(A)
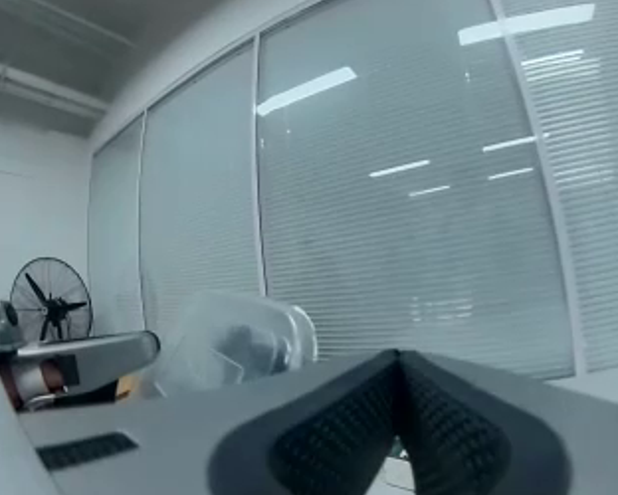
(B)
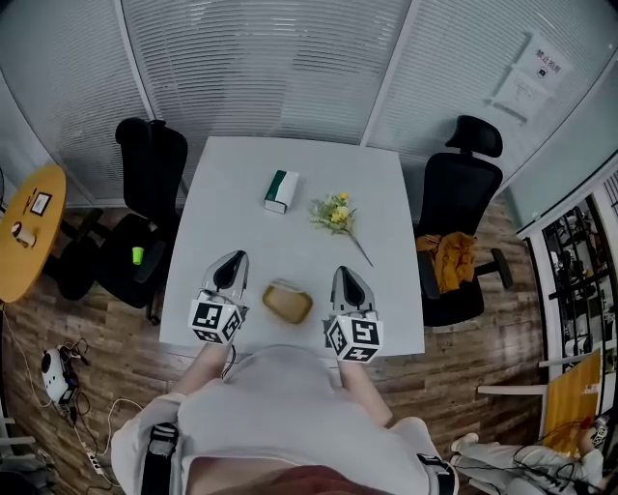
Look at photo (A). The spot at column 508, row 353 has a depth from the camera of seventy-four centimetres.
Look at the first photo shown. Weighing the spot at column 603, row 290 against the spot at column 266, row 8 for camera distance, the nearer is the spot at column 603, row 290.
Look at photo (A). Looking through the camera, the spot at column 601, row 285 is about fifty-eight centimetres away.
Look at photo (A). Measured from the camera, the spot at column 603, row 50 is fifty-one centimetres away.
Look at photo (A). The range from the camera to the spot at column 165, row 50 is one hundred ninety-seven centimetres.
